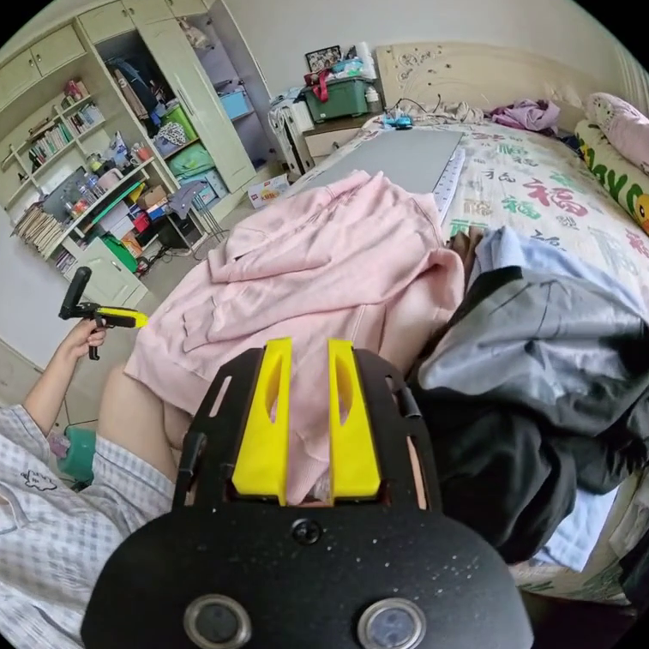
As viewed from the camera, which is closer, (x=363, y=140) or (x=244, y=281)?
(x=244, y=281)

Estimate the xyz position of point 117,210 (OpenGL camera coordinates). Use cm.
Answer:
(-279.7, 166.2, -234.2)

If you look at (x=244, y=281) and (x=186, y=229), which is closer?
(x=244, y=281)

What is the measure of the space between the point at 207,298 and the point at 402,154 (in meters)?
1.39

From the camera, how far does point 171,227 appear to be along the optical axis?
2850mm

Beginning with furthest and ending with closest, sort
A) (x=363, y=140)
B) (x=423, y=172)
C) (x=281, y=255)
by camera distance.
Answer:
(x=363, y=140)
(x=423, y=172)
(x=281, y=255)

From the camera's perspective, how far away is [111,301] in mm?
2320

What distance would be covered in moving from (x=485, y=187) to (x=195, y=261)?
9.977ft

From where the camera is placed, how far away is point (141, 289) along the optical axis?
8.822ft

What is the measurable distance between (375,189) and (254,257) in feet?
1.82

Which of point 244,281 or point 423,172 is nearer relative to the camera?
point 244,281

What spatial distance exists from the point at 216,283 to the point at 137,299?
2.91 meters

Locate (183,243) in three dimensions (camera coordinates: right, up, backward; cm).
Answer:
(-195.6, 118.6, -292.4)

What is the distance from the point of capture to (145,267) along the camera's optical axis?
3.04m

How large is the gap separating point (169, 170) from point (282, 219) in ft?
9.74

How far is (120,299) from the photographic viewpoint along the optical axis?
96.68 inches

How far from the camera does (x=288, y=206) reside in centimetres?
86.8

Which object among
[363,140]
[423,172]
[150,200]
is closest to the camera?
[423,172]

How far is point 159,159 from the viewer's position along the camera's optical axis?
2.25 meters

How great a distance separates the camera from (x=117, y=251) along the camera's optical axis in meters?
2.42

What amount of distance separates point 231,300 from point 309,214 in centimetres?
42.5

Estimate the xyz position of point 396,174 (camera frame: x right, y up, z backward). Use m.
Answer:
(0.364, 0.748, -1.055)

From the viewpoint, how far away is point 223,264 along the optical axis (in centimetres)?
77.6
